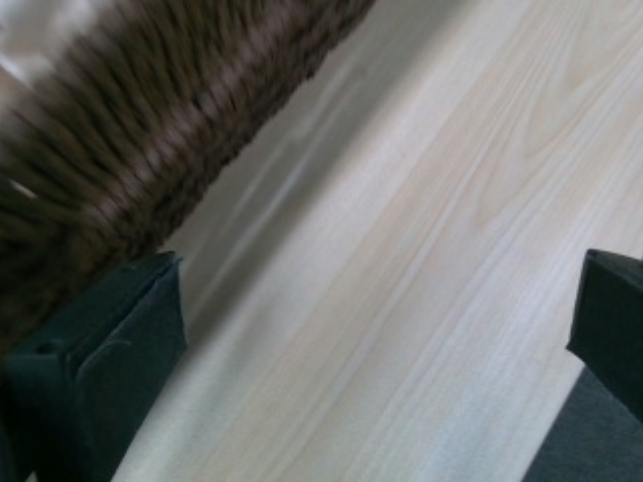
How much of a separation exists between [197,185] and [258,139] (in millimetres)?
35

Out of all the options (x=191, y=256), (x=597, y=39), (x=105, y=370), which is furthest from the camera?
(x=597, y=39)

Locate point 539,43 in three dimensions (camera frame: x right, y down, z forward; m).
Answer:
(0.101, -0.092, 0.198)

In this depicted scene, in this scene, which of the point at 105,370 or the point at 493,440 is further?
the point at 493,440

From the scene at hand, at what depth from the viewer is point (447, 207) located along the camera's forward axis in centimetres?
18.2

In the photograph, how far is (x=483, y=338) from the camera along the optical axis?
178mm

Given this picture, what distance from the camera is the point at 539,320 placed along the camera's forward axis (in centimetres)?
18.2

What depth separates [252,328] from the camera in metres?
0.166

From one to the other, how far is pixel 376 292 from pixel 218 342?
0.210ft

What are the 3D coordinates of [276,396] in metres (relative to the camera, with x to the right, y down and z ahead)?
(-0.017, 0.059, 0.164)

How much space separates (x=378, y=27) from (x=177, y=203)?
115mm

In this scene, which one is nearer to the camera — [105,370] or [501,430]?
[105,370]

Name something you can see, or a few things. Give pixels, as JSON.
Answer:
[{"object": "basket", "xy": [111, 129]}]

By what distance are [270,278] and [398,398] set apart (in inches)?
2.72

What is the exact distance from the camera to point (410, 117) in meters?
0.184

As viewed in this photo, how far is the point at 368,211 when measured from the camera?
0.177 m

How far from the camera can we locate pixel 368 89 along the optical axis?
0.601ft

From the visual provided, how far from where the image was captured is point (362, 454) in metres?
0.166
